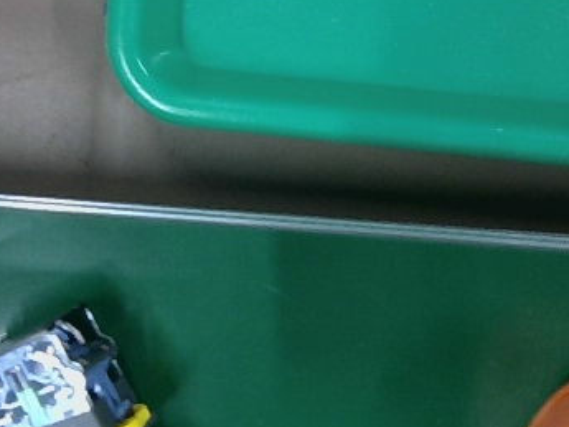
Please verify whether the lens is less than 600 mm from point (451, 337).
Yes
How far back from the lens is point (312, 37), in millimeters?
279 mm
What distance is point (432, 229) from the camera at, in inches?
9.1 in
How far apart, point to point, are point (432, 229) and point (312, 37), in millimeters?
90 mm
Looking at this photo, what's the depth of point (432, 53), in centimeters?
28.0 cm
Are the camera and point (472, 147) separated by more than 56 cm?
No
